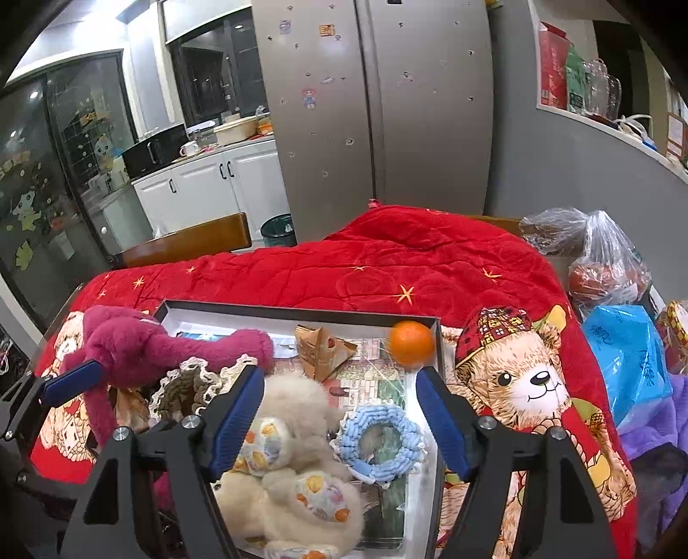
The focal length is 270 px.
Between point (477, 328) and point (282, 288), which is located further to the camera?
point (282, 288)

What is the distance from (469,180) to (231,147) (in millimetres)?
1305

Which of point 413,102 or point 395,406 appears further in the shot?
point 413,102

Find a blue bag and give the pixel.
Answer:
(628,357)

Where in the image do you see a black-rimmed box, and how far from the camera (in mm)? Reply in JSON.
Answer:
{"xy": [301, 313], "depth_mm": 241}

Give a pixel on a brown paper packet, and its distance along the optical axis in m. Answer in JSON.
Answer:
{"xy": [323, 348], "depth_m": 0.200}

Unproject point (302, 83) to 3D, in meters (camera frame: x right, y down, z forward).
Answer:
(-0.134, -0.795, 0.738)

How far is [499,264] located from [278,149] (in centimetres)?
96.8

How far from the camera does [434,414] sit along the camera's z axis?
0.301ft

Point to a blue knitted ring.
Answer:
(379,439)

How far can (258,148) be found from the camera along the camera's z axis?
1.297m

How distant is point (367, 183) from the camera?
1024 mm

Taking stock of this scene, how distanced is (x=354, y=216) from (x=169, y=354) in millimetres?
1069

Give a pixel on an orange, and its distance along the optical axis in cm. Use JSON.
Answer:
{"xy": [412, 343], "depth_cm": 20.0}

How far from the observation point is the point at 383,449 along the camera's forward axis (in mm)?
160

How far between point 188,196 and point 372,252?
1.697 m

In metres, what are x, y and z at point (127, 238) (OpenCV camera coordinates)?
(-1.713, -0.472, 1.595)

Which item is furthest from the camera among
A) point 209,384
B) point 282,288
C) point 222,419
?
point 282,288

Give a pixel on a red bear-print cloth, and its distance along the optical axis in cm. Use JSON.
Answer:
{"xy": [387, 267], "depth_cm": 32.2}

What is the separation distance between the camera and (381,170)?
3.213 ft

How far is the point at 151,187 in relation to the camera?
1.433 metres

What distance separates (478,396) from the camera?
0.630 ft

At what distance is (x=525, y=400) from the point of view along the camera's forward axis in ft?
0.538
